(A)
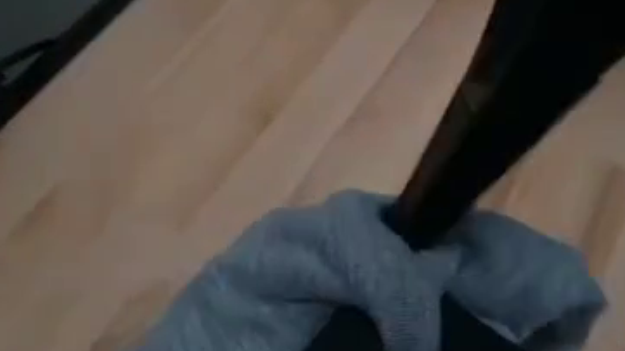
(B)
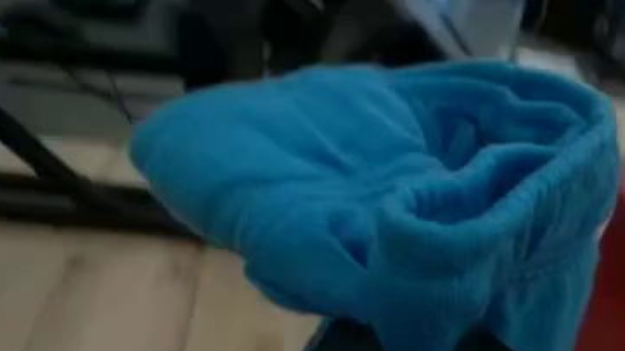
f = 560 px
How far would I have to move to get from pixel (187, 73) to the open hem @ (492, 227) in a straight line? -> That's roughly 0.922m.
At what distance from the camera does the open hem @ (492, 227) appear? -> Close to 0.080m.
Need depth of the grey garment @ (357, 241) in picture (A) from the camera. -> Roughly 0.104m.
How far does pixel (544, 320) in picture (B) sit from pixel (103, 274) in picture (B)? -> approx 0.552m
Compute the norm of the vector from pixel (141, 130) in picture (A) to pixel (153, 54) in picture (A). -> Approximately 0.067m.
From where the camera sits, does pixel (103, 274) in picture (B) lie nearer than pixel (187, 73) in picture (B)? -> Yes
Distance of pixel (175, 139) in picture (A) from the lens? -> Maybe 0.424m.
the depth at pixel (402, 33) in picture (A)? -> Roughly 0.487m from the viewpoint.
